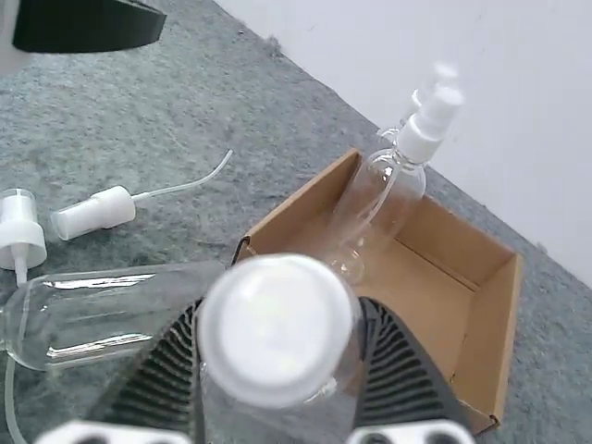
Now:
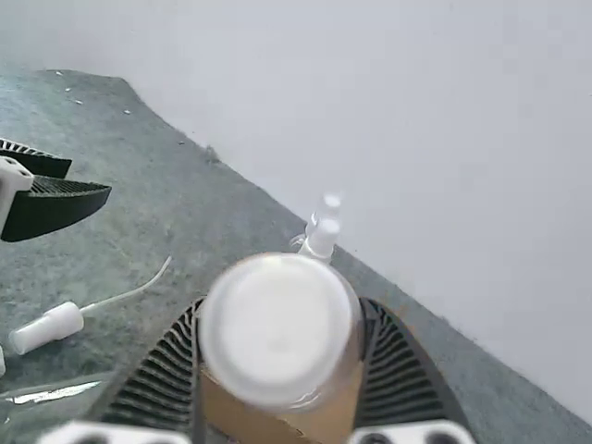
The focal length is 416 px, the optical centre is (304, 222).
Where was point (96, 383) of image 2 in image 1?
[151, 276]
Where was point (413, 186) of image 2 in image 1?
[525, 82]
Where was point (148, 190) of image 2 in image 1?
[205, 79]
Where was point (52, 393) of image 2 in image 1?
[100, 282]
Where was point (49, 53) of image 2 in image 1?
out of view
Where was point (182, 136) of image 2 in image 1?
[242, 25]
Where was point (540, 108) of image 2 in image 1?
out of view
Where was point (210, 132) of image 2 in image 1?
[274, 20]
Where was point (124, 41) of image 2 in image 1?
out of view
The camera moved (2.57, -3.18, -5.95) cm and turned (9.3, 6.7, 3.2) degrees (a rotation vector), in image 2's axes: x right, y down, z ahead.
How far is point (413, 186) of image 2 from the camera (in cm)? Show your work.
In image 1: (525, 82)
Lens distortion: small
Without the rotation = (525, 82) rotated by (-9.3, -6.7, -3.2) degrees = (453, 149)
Disparity in x = 453 − 413 = 40 px
Pixels from centre = 453 − 304 = 149 px
Depth = (focal length × move right − pixels from centre × move ahead) ÷ disparity = (416 × 2.57 − 149 × (-5.95)) ÷ 40 = (1069.12 − (-886.55)) ÷ 40 = 1955.67 ÷ 40 = 48.9 cm
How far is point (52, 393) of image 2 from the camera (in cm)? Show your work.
In image 1: (100, 282)
Lens distortion: small
Without the rotation = (100, 282) rotated by (-9.3, -6.7, -3.2) degrees = (31, 374)
Disparity in x = 31 − 52 = -21 px
Pixels from centre = 31 − 304 = -273 px
Depth = (focal length × move right − pixels from centre × move ahead) ÷ disparity = (416 × 2.57 − (-273) × (-5.95)) ÷ (-21) = (1069.12 − 1624.35) ÷ (-21) = -555.23 ÷ (-21) = 26.4 cm
